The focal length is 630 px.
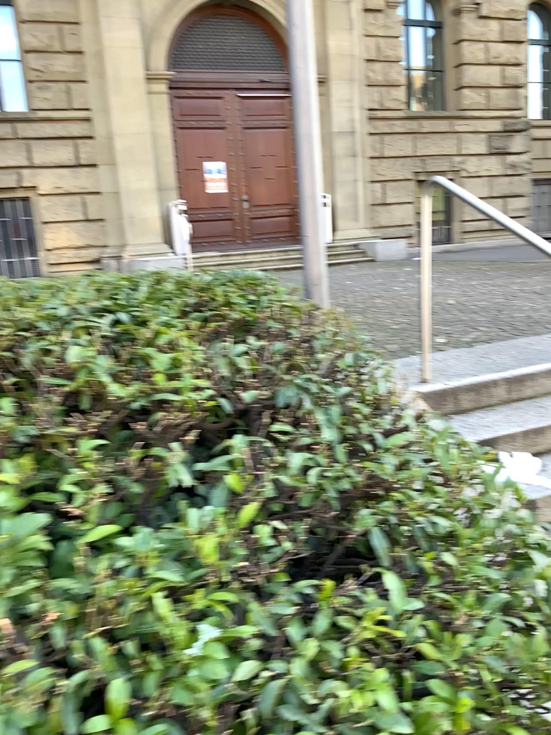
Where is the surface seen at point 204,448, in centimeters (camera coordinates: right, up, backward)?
(-18, -20, -158)

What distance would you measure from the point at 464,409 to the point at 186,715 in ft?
7.39

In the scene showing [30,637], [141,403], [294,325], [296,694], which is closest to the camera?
[296,694]

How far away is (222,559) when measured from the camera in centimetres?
129

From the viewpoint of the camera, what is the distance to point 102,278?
7.93ft

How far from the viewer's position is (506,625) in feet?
4.70

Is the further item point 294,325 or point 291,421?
point 294,325

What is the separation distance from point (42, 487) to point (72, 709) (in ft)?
2.11

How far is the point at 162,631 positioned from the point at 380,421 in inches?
33.3

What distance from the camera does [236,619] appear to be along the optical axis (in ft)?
3.91

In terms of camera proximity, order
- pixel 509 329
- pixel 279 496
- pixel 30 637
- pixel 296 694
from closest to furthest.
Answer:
pixel 296 694, pixel 30 637, pixel 279 496, pixel 509 329

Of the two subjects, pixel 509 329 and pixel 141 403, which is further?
pixel 509 329

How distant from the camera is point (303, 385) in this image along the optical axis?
1825mm

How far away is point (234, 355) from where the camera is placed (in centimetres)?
190

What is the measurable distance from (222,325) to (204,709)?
4.08ft

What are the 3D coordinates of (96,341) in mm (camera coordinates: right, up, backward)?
(-519, 77, -1839)

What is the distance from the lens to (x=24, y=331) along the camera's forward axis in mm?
1867

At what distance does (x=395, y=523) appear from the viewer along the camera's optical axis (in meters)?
1.46

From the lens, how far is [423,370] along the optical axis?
123 inches

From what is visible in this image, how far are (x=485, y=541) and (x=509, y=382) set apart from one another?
192cm

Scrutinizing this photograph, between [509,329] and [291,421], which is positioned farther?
[509,329]

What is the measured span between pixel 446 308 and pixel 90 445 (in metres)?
3.80

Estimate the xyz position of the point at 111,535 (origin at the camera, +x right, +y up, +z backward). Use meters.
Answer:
(-0.35, -0.36, -1.35)
